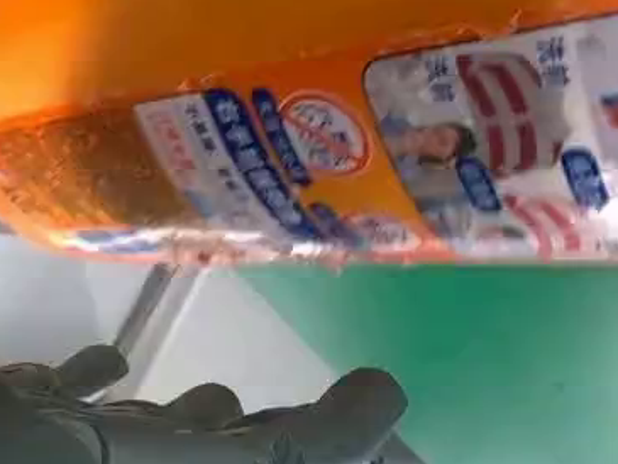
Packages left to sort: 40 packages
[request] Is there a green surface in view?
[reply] Yes, there is a green surface on the right side of the photo.
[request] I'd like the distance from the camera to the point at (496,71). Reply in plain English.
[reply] Depth: 10.1 cm.
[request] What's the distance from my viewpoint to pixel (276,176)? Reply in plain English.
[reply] Its depth is about 12.9 cm.
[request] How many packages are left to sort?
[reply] 40 packages
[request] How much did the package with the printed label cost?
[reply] I can't tell from the photo.
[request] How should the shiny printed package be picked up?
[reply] Grip it gently but securely around its middle, so the wrapping isn't torn or crushed.
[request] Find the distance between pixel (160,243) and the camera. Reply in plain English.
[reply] Looks like 16.2 cm.
